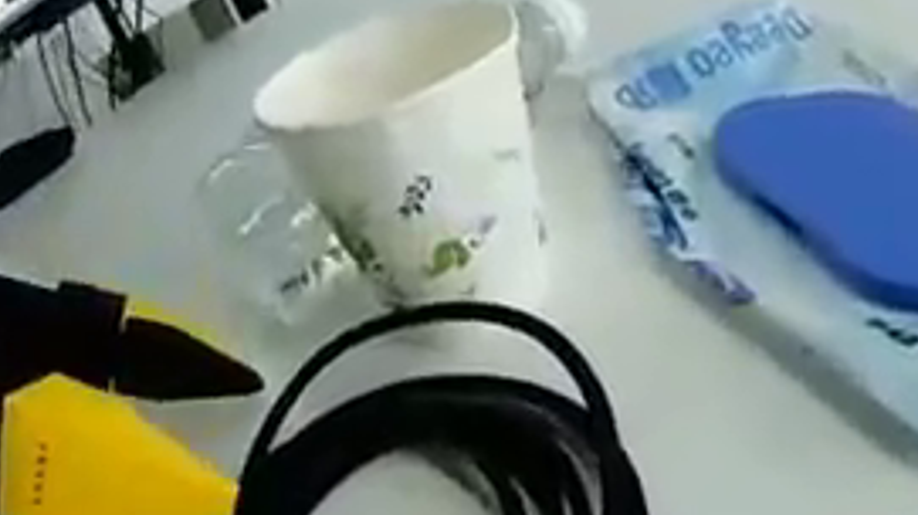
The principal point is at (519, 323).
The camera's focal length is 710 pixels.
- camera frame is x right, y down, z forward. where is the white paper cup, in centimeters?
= (-3.2, -4.4, 14.5)
